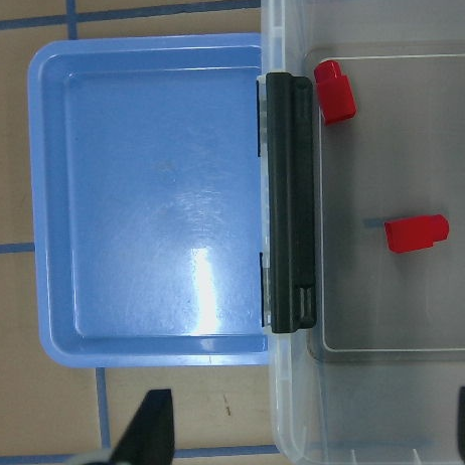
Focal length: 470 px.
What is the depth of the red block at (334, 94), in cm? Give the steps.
True size ≈ 5.9 cm
Edge pixels: (326, 62), (341, 120)
Size in pixels = sqrt((341 - 326)^2 + (120 - 62)^2) = 60 px
Distance from the camera = focal length * true size / size in pixels = 470 * 5.9 / 60 = 46.2 cm
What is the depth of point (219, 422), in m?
0.508
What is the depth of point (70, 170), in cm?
50.3
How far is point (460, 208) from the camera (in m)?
0.489
